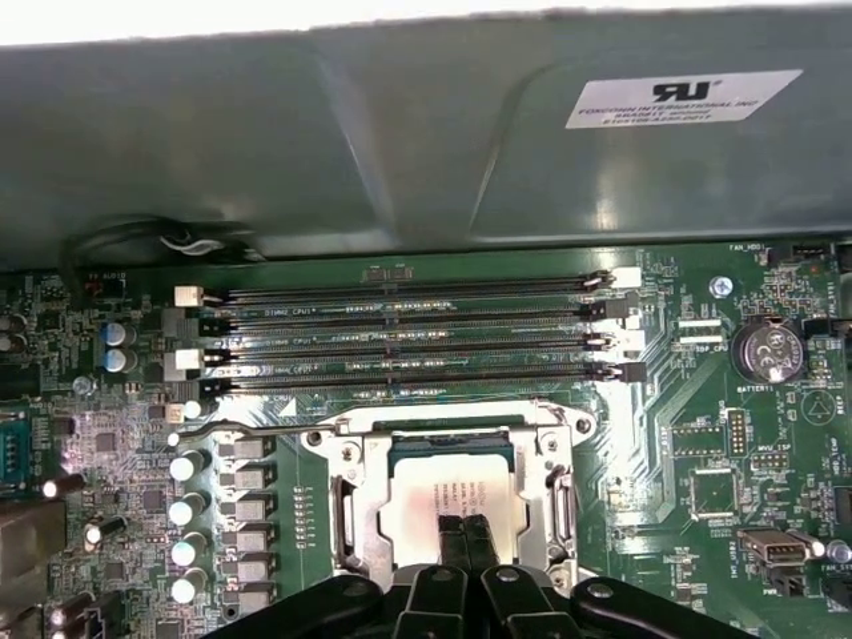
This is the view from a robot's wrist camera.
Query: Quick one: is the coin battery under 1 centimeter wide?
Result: No.
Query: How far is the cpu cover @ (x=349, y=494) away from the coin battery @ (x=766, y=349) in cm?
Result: Approximately 15 centimeters.
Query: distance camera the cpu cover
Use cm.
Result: It's 18 centimeters away.
